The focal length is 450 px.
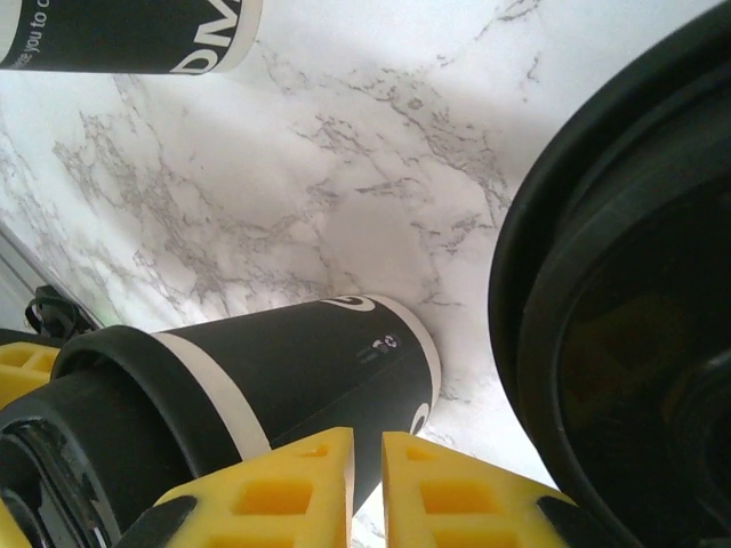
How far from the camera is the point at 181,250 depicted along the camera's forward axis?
0.268 metres

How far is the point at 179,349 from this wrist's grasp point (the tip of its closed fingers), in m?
0.047

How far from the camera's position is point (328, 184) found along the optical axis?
19.4 centimetres

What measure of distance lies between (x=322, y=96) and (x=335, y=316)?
9.6 centimetres

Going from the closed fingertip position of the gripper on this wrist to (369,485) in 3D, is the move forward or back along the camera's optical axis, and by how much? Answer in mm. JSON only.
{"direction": "forward", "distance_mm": 37}

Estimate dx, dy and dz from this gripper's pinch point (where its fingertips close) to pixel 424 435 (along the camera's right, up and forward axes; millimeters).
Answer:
(25, -33, 102)

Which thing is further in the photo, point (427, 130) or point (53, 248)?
point (53, 248)

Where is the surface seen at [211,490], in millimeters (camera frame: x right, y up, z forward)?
(-23, -31, 66)

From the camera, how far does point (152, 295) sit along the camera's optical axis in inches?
11.76

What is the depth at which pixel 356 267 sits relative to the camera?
0.641 feet

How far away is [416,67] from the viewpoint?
16.0 centimetres

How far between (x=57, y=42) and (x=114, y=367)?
0.112 meters

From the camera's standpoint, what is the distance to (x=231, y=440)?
0.296 feet

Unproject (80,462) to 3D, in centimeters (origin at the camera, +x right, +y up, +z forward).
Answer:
(-5.4, -3.5, 8.4)

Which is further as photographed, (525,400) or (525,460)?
(525,460)

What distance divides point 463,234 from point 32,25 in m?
0.150

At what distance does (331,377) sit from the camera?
0.122 meters

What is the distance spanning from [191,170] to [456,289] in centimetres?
16.3

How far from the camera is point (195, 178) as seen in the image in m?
0.244

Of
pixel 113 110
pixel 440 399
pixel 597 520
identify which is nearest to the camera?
pixel 597 520

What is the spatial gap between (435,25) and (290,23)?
6.7 centimetres

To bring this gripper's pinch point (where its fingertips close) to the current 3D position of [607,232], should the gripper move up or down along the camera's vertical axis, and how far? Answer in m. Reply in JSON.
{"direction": "up", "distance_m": 0.041}

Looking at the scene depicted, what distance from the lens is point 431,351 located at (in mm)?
171

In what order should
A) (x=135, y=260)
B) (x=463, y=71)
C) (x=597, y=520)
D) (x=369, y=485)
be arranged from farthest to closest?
(x=135, y=260), (x=463, y=71), (x=369, y=485), (x=597, y=520)

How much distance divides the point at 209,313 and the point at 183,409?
187 millimetres

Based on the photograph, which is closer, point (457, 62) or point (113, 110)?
point (457, 62)

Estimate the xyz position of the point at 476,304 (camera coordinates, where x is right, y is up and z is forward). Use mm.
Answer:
(41, -10, 167)
